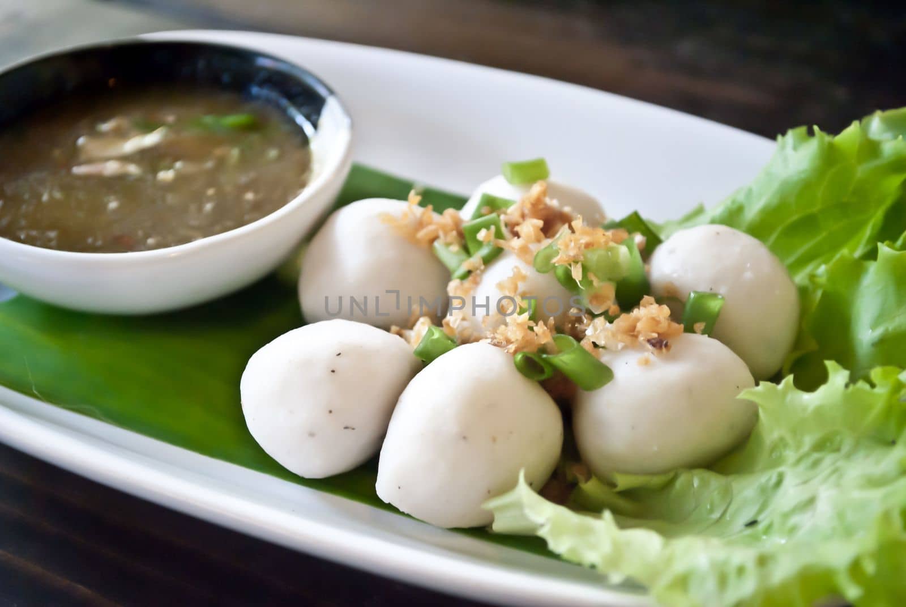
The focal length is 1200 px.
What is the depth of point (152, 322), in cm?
22.1
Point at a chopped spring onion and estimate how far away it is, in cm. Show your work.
Location: (579, 364)
Opposite edges: (554, 344), (606, 383)
Span in the image = √((606 - 554)² + (383 - 344)²) = 65 px
Actual span ≈ 1.0 cm
Distance = focal length · actual span / span in the image = 1200 · 1.0 / 65 = 18.5 cm
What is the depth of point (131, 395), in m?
0.205
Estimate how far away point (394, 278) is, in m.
0.208
